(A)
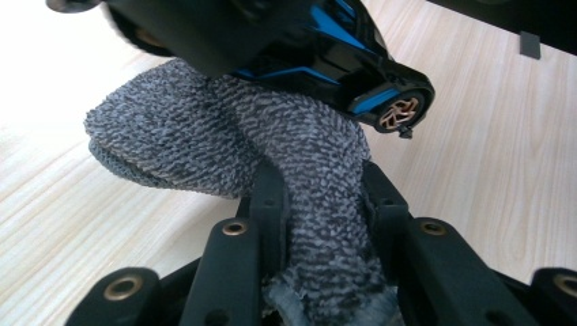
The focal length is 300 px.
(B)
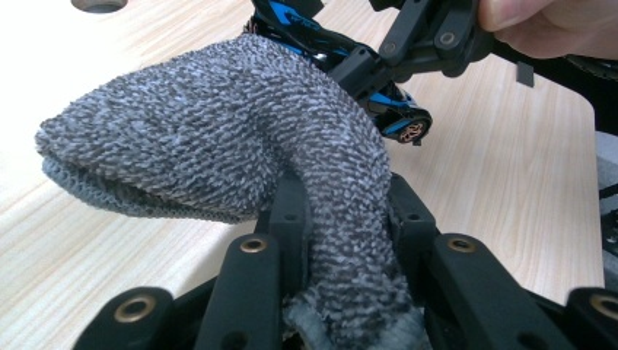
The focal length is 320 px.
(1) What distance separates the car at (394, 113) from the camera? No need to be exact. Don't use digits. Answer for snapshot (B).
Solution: Seven inches.
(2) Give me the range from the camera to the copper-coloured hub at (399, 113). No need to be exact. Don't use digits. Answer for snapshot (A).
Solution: Four inches.
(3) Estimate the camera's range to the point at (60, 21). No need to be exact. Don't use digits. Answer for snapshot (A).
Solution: Eleven inches.
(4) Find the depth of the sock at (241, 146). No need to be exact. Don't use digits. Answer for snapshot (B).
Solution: Four inches.
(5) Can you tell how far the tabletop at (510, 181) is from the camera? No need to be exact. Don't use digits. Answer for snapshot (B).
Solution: Eleven inches.
